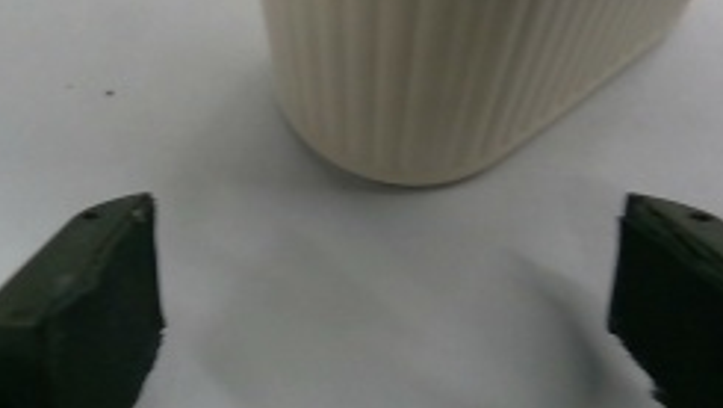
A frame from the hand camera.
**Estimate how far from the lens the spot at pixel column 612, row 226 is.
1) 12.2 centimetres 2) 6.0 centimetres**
1

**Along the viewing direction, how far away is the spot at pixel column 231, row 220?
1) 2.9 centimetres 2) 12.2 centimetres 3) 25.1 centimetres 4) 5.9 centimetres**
2

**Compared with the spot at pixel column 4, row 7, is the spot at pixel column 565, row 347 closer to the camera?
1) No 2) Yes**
2

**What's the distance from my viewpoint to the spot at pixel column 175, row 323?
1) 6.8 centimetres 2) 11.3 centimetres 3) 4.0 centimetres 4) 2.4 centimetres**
2

